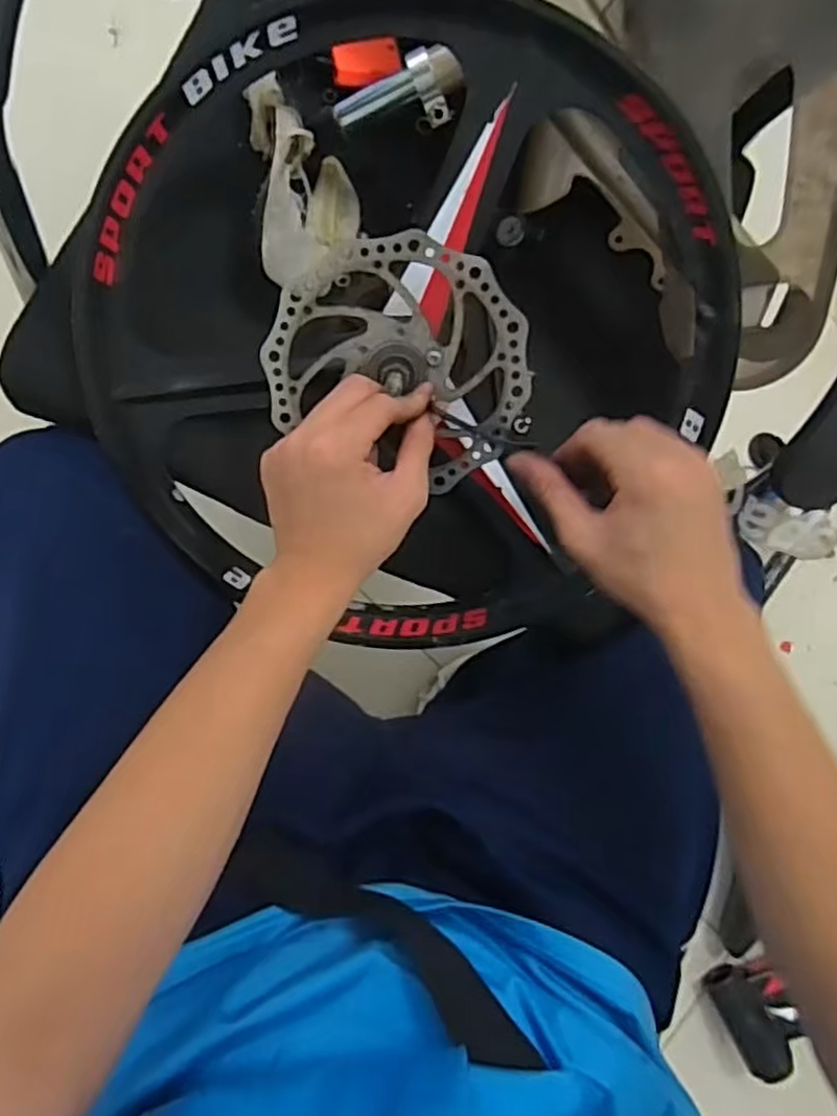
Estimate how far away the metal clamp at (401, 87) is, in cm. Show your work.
Edges: (341, 128), (451, 52)
Actual size ≈ 8.8 cm
Apparent size = √((451 - 341)² + (128 - 52)²) = 134 px
Focal length ≈ 740 px
Depth = focal length · actual size / apparent size = 740 · 8.8 / 134 = 48.6 cm
